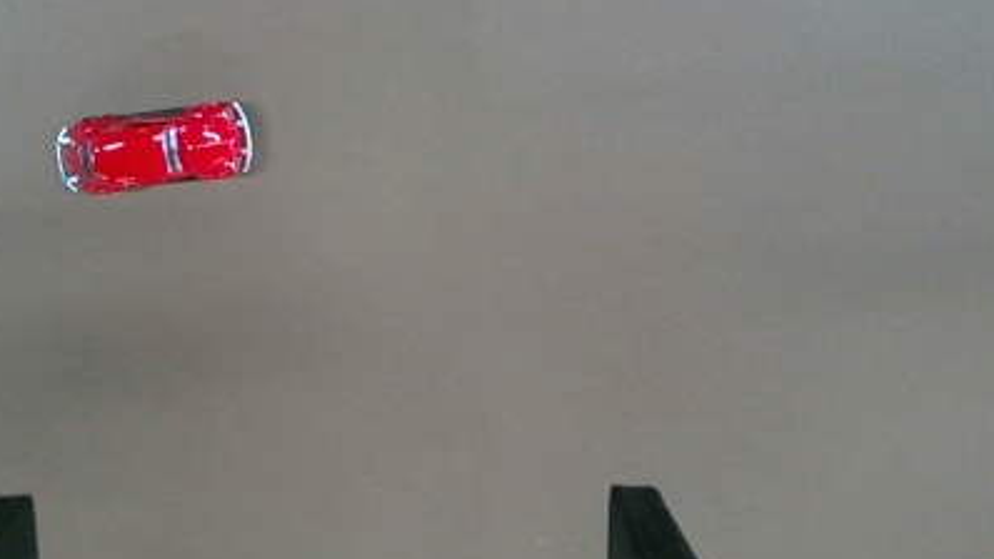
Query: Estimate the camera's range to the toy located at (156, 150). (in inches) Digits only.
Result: 22
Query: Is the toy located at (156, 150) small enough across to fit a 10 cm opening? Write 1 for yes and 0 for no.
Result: 1
